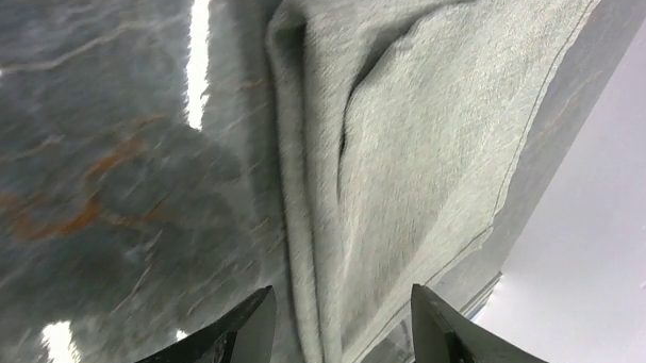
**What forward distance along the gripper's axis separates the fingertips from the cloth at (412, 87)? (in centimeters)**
7 cm.

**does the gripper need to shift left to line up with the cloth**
No.

